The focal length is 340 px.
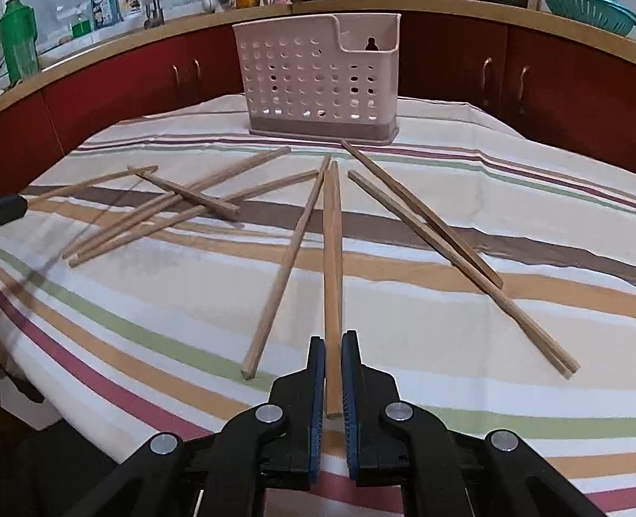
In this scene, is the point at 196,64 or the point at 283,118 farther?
the point at 196,64

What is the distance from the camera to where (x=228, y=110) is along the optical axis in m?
0.514

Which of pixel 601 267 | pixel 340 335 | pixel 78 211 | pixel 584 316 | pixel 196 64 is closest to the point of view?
pixel 340 335

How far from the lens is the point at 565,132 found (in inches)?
19.11

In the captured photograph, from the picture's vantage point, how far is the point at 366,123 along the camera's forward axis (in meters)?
0.340

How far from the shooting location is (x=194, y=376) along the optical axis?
0.537ft

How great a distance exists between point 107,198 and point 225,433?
0.353 meters

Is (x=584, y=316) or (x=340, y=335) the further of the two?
(x=584, y=316)

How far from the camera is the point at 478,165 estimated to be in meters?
0.299

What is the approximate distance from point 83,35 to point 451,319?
1.542 m

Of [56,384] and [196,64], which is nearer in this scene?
[56,384]

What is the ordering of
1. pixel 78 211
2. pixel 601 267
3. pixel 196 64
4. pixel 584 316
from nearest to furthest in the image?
1. pixel 584 316
2. pixel 601 267
3. pixel 78 211
4. pixel 196 64

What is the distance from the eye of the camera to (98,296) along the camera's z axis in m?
0.214

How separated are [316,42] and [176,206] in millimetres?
212

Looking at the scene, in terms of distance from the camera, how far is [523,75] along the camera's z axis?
1.613 ft

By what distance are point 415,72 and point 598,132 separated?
431mm

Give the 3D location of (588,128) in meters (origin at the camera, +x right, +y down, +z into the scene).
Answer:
(0.492, -0.243, 0.442)

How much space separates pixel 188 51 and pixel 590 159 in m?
0.951

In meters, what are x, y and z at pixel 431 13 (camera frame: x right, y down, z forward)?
(0.238, -0.531, 0.563)

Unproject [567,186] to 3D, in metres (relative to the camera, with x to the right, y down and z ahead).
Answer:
(0.257, -0.076, 0.276)

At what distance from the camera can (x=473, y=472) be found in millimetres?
62

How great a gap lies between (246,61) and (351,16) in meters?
0.131

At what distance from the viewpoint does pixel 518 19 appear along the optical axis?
1.395ft
